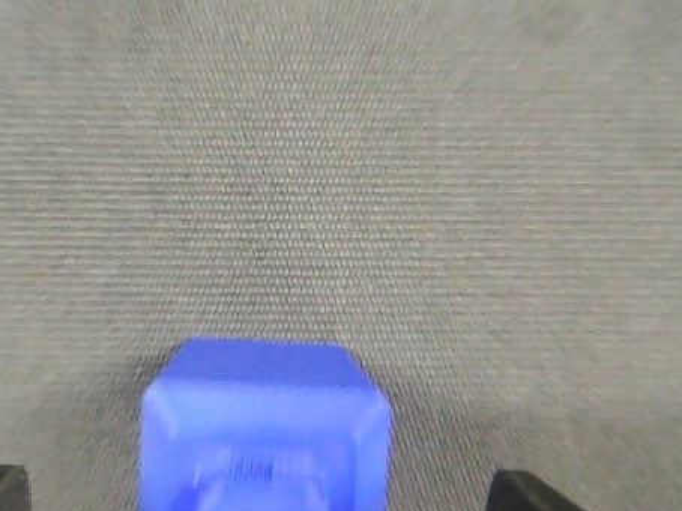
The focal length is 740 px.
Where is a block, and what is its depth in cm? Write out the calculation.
Position in the image: (266, 436)
Edge pixels: (139, 483), (385, 495)
Span in the image = sqrt((385 - 139)**2 + (495 - 483)**2) = 246 px
Real span ~ 4.3 cm
Distance from the camera = focal length * real span / span in the image = 740 * 4.3 / 246 = 12.9 cm
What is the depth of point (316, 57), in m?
0.19
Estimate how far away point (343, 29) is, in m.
0.19
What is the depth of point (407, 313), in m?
0.20
